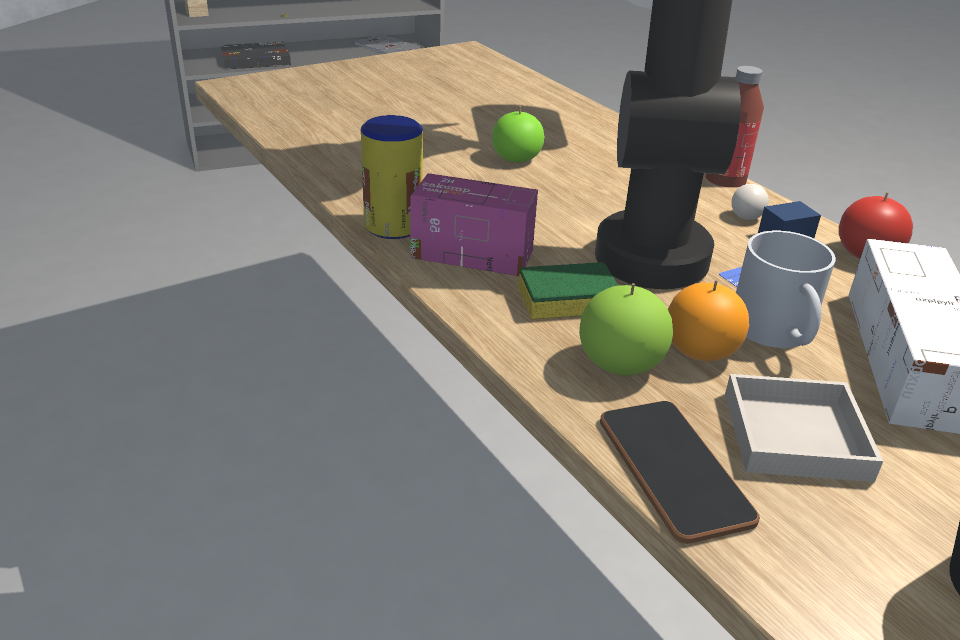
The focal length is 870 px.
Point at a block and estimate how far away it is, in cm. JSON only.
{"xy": [790, 219], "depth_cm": 96.7}
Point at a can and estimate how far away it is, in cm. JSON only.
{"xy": [390, 173], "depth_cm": 91.6}
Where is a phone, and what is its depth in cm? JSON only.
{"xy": [678, 472], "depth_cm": 66.4}
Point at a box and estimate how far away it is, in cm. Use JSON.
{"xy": [911, 331], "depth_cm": 73.1}
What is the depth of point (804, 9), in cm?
434.7
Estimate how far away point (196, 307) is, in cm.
192.2
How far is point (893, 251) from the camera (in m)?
0.847
